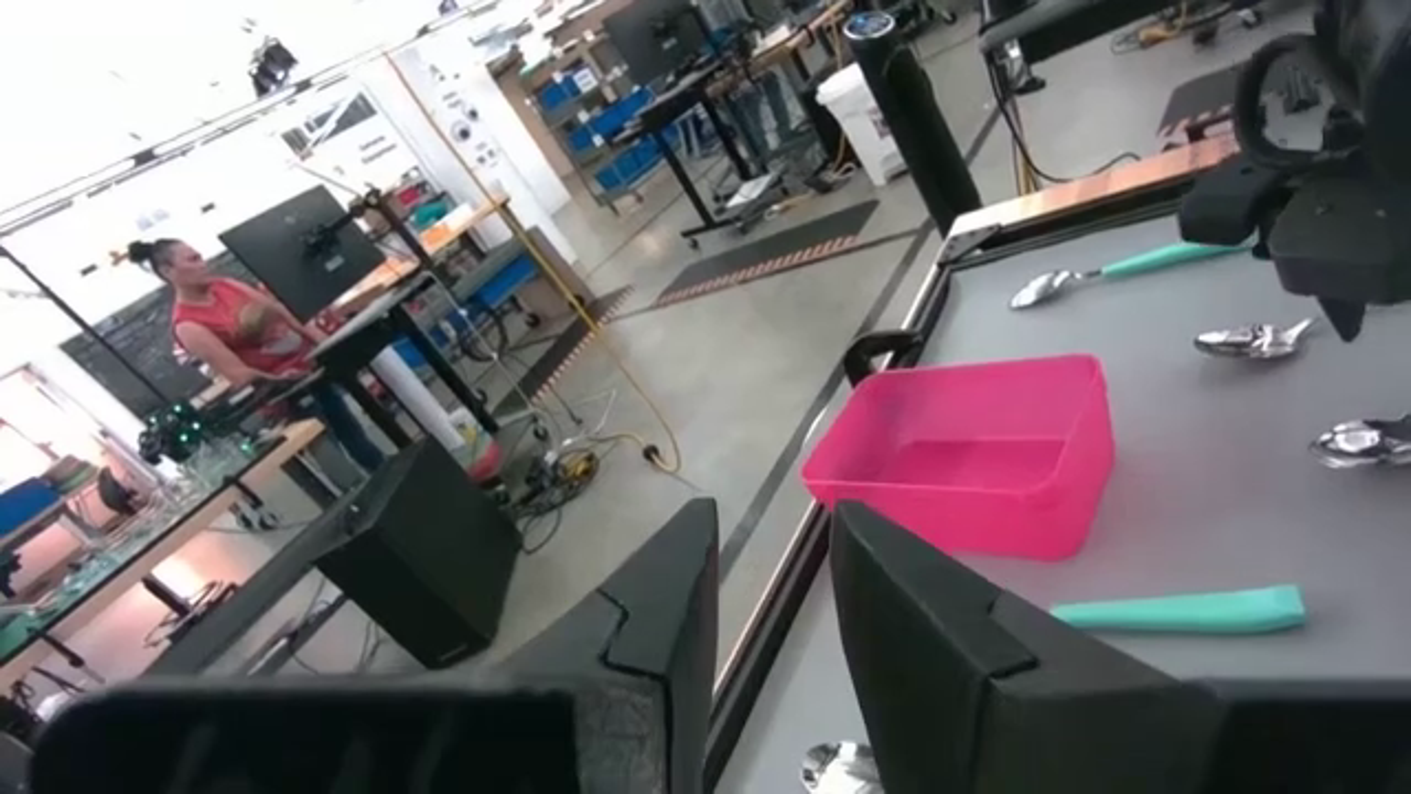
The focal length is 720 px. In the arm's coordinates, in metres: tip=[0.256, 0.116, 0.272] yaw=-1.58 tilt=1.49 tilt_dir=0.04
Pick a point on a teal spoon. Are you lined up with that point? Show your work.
Teal spoon: pixel (1262, 609)
Where the gripper would land, going straight down: below the image
Gap right in the image ≈ 0.131 m
Gap up in the image ≈ 0.163 m
Image right, in the arm's axes = (cos(yaw), sin(yaw)) = (cos(-1.58), sin(-1.58)) = (-0.009, -1.000)
Image up, in the arm's axes = (-sin(yaw), cos(yaw)) = (1.000, -0.009)
Move = gap right × image right + gap up × image up = 0.131 × (-0.009, -1.000) + 0.163 × (1.000, -0.009) = (0.162, -0.132) m
Goal = tip + move = (0.256, 0.116) + (0.162, -0.132) = (0.418, -0.016) m
Length of the move = √(0.162² + (-0.132)²) = 0.209 m
Lined up (within 0.02 m)? 0.209 ≥ 0.02, so no
